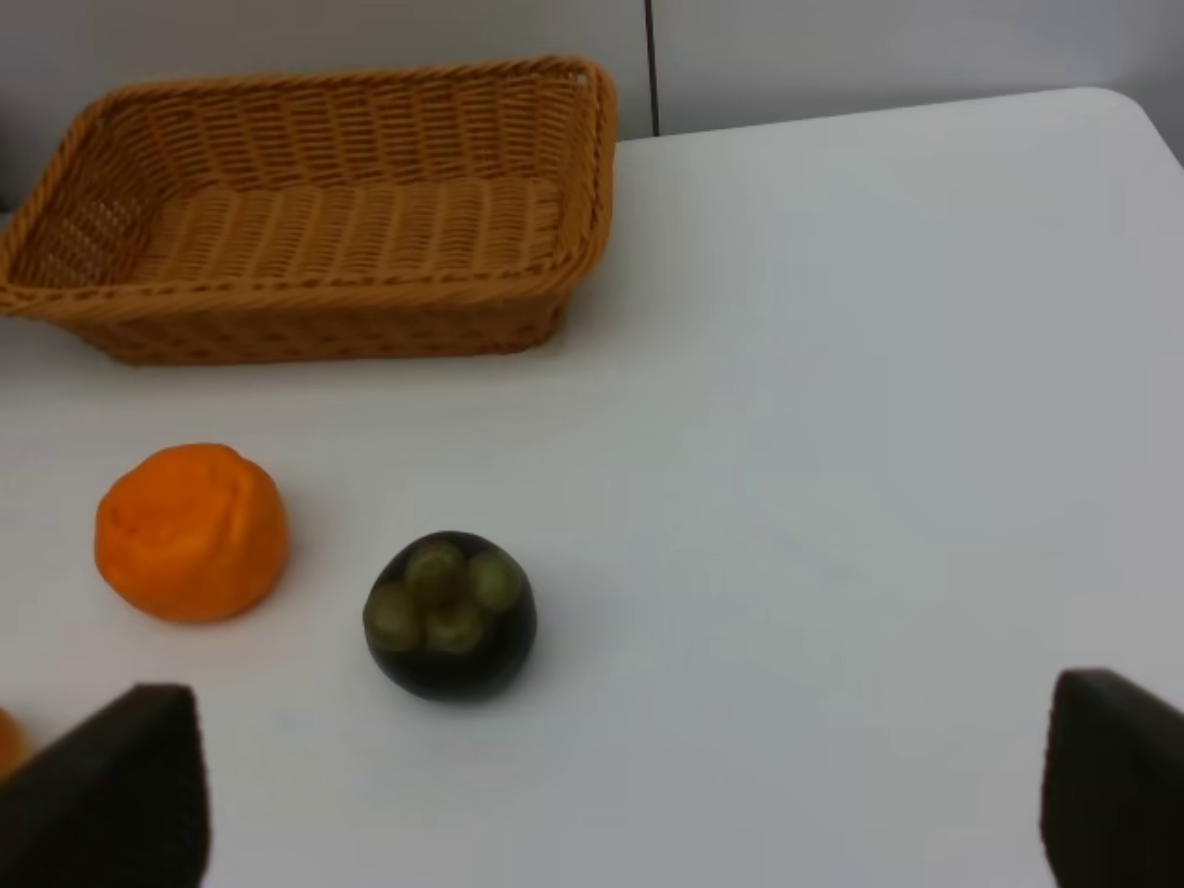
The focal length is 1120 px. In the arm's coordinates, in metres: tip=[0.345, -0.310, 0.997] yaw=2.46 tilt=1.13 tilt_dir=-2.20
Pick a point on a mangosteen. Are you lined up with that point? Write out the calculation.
Mangosteen: at (452, 616)
Where the gripper would land if lowered straight down: below the picture
Offset right in the picture ≈ -0.063 m
Offset up in the picture ≈ 0.156 m
Picture right, in the arm's axes = (cos(yaw), sin(yaw)) = (cos(2.46), sin(2.46)) = (-0.777, 0.630)
Picture up, in the arm's axes = (-sin(yaw), cos(yaw)) = (-0.630, -0.777)
Move = offset right * picture right + offset up * picture up = -0.063 * (-0.777, 0.630) + 0.156 * (-0.630, -0.777) = (-0.049, -0.161) m
Goal = tip + move = (0.345, -0.310) + (-0.049, -0.161) = (0.296, -0.471) m
Length of the move = sqrt((-0.049)^2 + (-0.161)^2) = 0.168 m
Lined up (within 0.02 m)? 0.168 >= 0.02, so no
